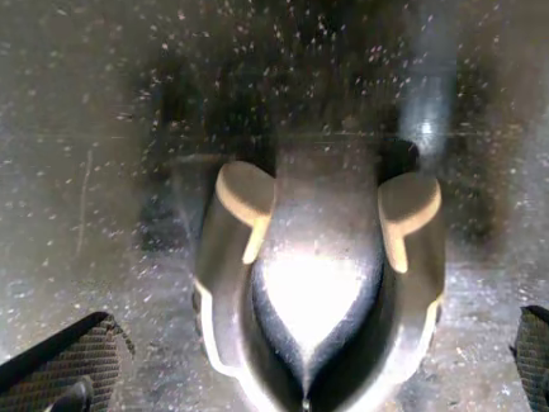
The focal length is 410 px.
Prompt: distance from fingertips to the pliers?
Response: Approx. 2 cm

